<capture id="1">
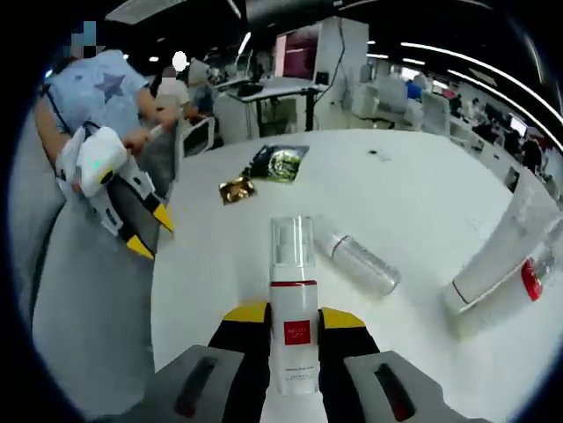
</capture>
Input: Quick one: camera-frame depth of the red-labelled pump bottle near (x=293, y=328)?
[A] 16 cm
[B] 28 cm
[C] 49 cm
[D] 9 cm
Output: [D] 9 cm
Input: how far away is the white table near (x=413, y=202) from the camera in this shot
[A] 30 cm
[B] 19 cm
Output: [A] 30 cm
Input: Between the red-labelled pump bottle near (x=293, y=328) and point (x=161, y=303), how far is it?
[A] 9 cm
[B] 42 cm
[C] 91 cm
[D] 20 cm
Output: [D] 20 cm
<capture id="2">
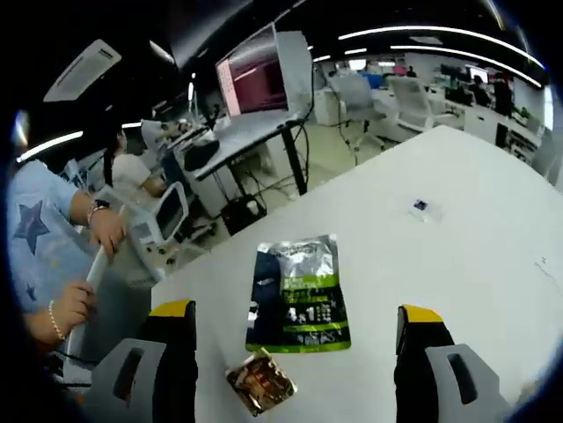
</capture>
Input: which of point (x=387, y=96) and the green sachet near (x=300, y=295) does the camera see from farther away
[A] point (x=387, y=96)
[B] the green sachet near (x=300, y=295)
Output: [A] point (x=387, y=96)
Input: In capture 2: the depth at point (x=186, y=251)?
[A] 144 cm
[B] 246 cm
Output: [A] 144 cm
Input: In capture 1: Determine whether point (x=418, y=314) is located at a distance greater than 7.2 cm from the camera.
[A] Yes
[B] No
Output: [A] Yes
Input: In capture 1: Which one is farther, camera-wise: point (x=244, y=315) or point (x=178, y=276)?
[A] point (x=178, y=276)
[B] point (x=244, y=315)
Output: [A] point (x=178, y=276)
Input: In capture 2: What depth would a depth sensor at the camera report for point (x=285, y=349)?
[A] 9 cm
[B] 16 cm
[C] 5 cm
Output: [B] 16 cm
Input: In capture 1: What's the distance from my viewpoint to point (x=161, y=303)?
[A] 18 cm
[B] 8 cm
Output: [A] 18 cm
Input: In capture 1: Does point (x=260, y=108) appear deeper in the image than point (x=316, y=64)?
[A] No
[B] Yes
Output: [B] Yes
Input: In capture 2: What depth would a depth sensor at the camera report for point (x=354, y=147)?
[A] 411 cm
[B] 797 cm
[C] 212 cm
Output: [C] 212 cm
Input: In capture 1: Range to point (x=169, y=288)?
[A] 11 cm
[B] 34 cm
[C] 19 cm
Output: [C] 19 cm
